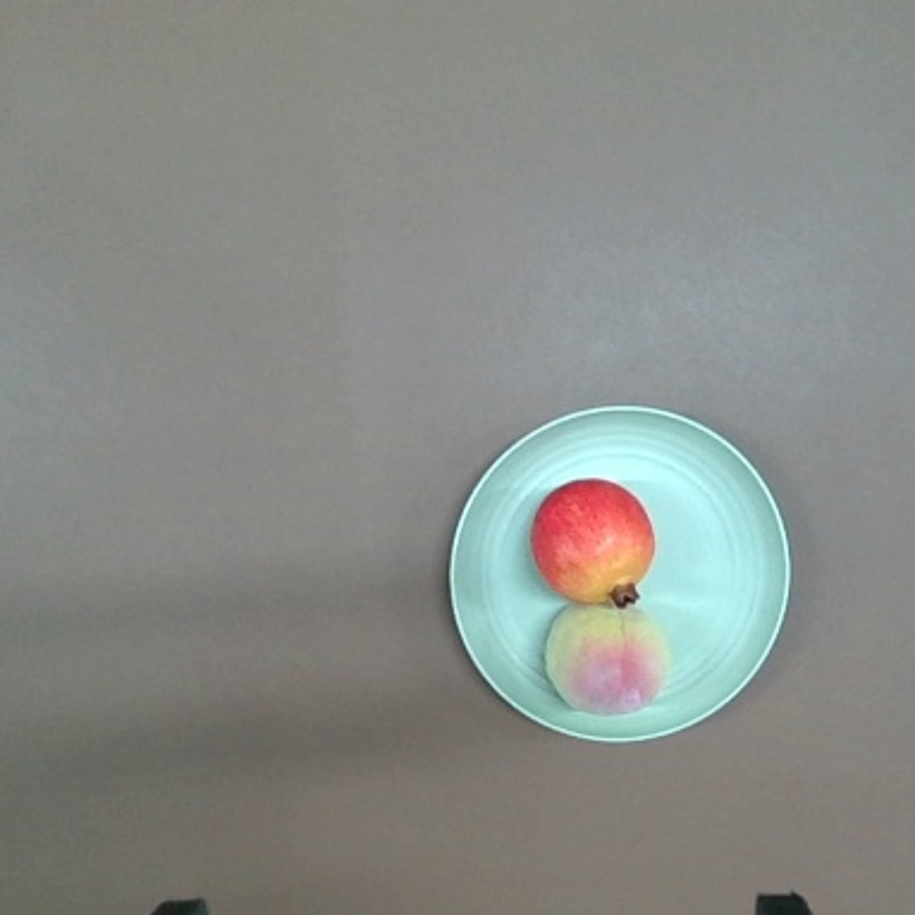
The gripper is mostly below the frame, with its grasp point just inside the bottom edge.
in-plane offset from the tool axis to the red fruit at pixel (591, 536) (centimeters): right 4.2; up 3.8
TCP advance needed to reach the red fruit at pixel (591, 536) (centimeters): 39.8
